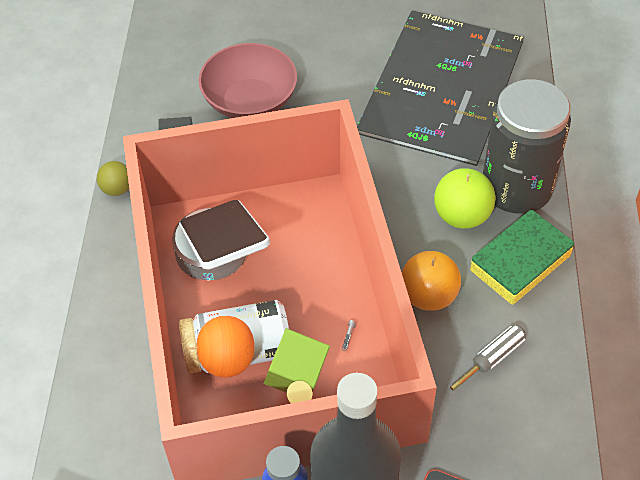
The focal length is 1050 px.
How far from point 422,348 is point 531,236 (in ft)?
0.862

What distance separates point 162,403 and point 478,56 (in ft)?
2.227

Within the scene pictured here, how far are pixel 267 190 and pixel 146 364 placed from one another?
0.883ft

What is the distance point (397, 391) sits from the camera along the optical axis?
3.233ft

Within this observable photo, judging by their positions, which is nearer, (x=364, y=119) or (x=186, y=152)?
(x=186, y=152)

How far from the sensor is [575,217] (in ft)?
6.598

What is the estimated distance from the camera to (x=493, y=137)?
3.886 feet

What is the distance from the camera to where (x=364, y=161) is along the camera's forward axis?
3.776 feet

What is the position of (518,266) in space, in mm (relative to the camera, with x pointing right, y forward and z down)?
(223, 1179, 30)

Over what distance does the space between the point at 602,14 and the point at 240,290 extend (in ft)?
4.808

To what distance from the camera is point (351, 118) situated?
46.79 inches

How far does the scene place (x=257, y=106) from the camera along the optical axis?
1.360 meters

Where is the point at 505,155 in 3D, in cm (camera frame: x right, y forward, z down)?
(20.9, 117.9, -9.5)

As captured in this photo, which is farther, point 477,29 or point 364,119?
point 477,29

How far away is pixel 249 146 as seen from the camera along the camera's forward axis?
1217 mm

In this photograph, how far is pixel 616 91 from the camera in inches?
86.70

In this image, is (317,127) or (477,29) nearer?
(317,127)
